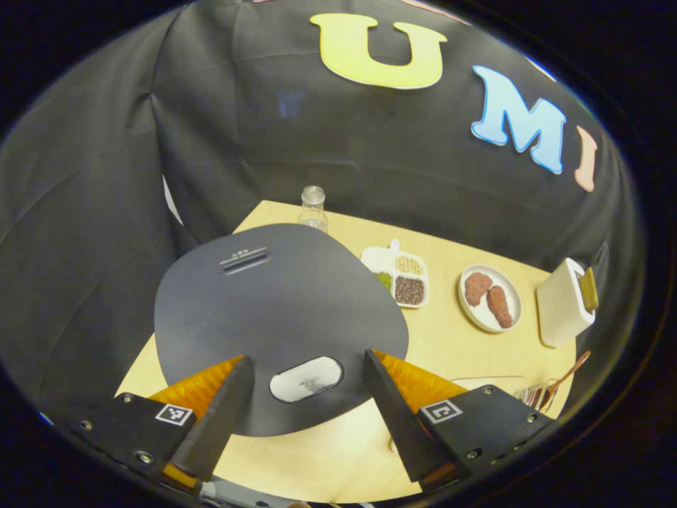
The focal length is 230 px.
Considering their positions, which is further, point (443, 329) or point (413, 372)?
point (443, 329)

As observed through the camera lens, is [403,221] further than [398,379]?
Yes

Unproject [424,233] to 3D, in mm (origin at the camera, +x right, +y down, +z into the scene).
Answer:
(289, -80, 719)

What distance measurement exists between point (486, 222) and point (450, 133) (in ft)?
1.177

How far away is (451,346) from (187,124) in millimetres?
1003

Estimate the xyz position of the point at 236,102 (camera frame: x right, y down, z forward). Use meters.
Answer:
(-0.268, -0.502, 0.460)

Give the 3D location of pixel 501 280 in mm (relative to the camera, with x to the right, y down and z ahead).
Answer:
(488, 80, 540)

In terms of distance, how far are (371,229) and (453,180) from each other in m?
0.311

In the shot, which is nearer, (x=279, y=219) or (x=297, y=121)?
(x=297, y=121)

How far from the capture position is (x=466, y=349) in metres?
0.394

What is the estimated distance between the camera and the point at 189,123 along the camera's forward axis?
489 millimetres

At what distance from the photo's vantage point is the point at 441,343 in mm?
406

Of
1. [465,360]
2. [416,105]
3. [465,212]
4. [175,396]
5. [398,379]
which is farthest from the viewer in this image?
[465,212]

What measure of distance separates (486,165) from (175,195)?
109.0cm

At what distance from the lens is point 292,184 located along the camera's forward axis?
2.143ft

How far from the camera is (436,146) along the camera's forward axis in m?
0.520

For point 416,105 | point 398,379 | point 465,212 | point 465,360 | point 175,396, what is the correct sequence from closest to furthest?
point 175,396 → point 398,379 → point 465,360 → point 416,105 → point 465,212

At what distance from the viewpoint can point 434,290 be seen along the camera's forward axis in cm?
52.0

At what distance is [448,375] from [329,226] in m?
0.537

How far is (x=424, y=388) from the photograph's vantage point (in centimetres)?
9.5

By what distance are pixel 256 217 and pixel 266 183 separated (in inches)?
5.14

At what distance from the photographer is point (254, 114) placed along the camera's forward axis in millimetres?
493

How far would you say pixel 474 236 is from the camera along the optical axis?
70.2 centimetres
